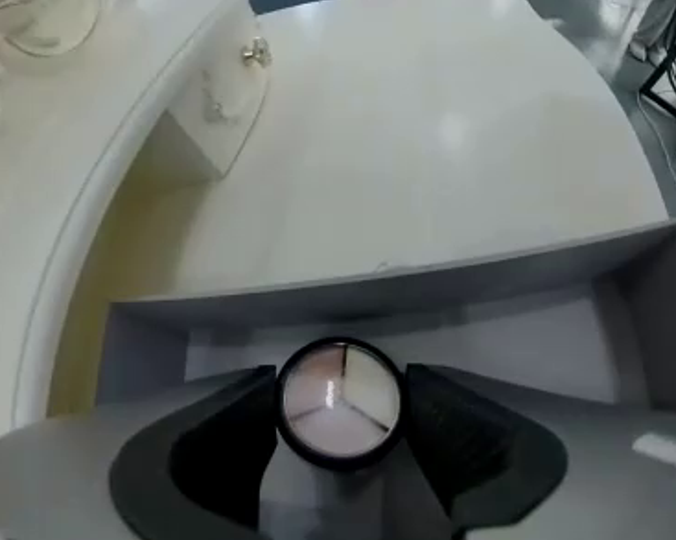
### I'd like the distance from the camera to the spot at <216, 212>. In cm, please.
Approximately 16.7 cm.

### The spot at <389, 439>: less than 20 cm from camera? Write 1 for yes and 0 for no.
1

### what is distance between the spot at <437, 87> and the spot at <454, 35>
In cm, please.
Approximately 9.0 cm.

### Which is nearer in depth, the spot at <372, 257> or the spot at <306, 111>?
The spot at <372, 257>.

